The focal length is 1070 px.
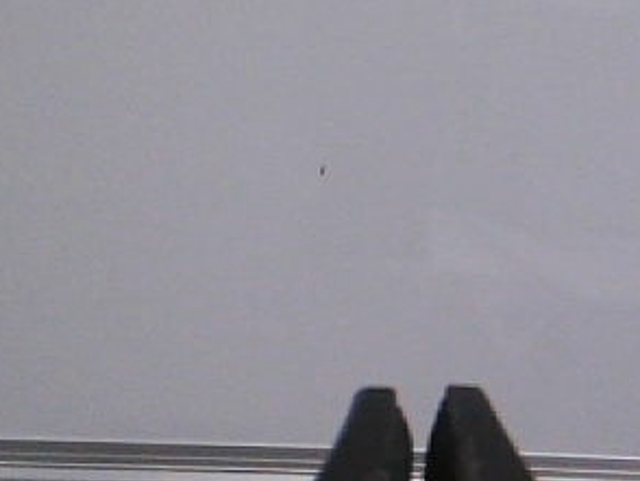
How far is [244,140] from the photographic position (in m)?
0.272

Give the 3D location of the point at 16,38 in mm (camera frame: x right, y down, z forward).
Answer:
(-73, -49, 266)

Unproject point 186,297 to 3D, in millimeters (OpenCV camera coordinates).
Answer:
(-35, 15, 287)

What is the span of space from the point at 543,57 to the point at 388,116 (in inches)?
1.63

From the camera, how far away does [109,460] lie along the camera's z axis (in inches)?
12.01

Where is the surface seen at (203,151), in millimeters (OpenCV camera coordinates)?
(-29, -23, 274)

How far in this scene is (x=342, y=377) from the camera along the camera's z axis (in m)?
0.290

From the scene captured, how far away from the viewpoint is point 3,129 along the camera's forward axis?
0.901 ft

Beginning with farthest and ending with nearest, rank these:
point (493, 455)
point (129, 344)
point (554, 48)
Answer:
point (129, 344), point (554, 48), point (493, 455)

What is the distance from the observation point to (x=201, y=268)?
0.285 meters

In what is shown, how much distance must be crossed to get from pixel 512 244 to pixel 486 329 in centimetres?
2.4

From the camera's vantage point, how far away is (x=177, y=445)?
302 mm

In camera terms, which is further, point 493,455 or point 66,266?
point 66,266

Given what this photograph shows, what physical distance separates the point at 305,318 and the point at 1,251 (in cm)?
8.0

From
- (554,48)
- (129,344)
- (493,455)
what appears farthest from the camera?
(129,344)

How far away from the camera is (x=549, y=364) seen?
0.284 m

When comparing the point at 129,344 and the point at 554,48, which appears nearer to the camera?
the point at 554,48

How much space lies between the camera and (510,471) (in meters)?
0.093

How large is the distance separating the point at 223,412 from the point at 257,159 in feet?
0.233

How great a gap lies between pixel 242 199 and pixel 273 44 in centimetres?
4.1

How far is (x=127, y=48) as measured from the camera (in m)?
0.265

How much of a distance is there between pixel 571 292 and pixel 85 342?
128mm
